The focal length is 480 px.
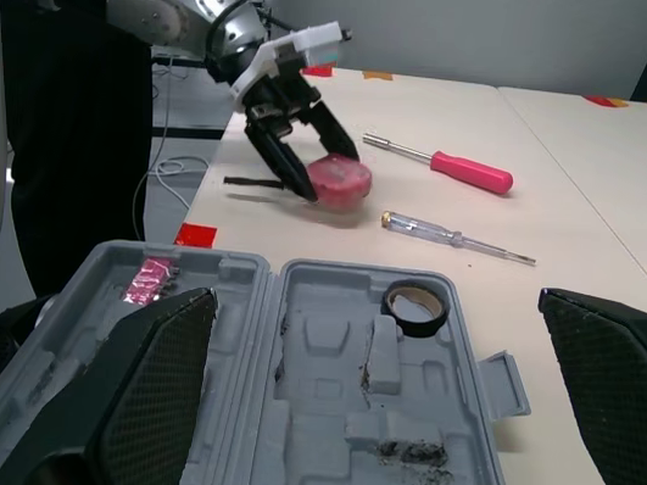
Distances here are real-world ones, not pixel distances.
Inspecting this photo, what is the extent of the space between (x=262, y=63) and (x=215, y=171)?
0.432ft

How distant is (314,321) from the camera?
11.64 inches

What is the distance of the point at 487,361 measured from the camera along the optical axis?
265 mm

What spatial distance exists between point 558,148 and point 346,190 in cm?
33.4

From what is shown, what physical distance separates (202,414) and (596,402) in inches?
7.69

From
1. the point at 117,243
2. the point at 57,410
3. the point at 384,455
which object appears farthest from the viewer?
the point at 117,243

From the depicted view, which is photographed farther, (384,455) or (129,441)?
(384,455)

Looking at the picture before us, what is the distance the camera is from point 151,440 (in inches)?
2.66

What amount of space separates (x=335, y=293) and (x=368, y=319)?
1.29 inches

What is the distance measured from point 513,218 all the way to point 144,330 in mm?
413

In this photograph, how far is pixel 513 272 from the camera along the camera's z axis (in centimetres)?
36.5

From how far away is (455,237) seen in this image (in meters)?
0.388

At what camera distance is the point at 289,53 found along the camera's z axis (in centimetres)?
35.8

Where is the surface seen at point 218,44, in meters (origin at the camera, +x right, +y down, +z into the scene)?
(-0.086, -0.161, 0.392)

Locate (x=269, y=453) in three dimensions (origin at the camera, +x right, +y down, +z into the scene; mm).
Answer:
(-26, 99, 218)

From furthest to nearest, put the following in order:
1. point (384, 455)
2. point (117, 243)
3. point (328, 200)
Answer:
1. point (328, 200)
2. point (117, 243)
3. point (384, 455)

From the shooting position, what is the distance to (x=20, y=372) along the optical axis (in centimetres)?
24.1

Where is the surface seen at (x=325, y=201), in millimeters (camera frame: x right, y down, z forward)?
(1, -35, 406)

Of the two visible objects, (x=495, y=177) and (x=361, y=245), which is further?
(x=495, y=177)

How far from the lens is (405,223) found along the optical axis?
396mm

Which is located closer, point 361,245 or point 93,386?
point 93,386

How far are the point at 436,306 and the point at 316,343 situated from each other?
0.283 ft

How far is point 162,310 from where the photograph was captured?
8.2cm
